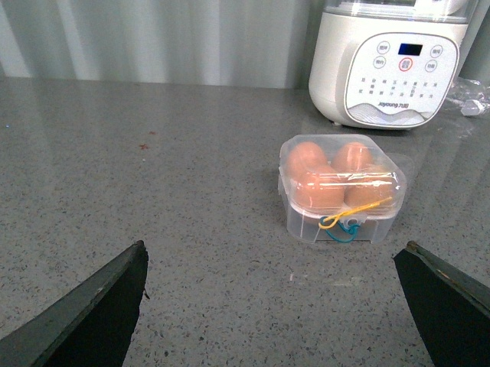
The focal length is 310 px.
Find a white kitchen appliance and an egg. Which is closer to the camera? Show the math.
White kitchen appliance: pixel (387, 53), depth ≈ 41.6 cm
Egg: pixel (307, 156), depth ≈ 28.0 cm
Comparison: 28.0 < 41.6
Answer: egg
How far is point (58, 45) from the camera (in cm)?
65.5
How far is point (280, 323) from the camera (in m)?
0.198
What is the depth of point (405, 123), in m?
0.467
